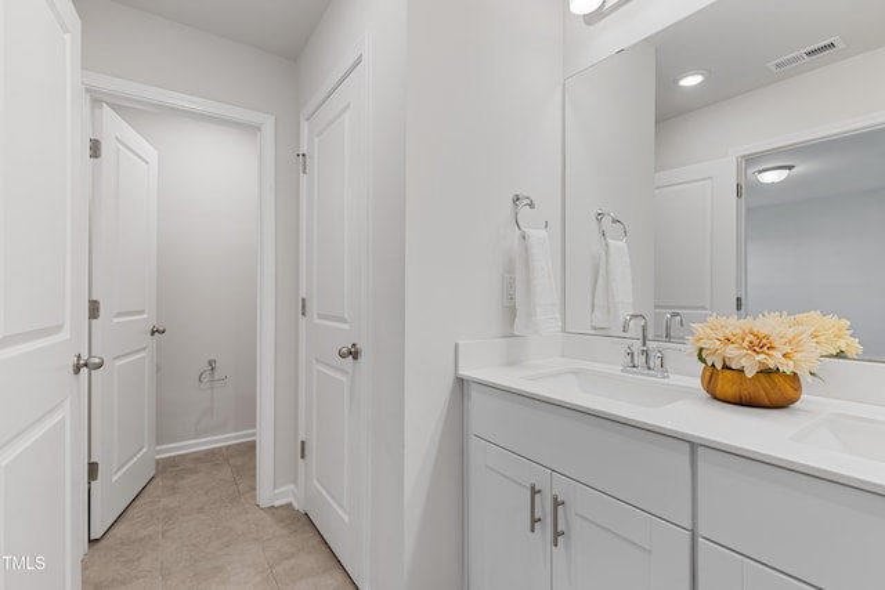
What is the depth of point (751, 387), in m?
0.990
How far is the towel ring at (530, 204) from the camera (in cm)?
159.6
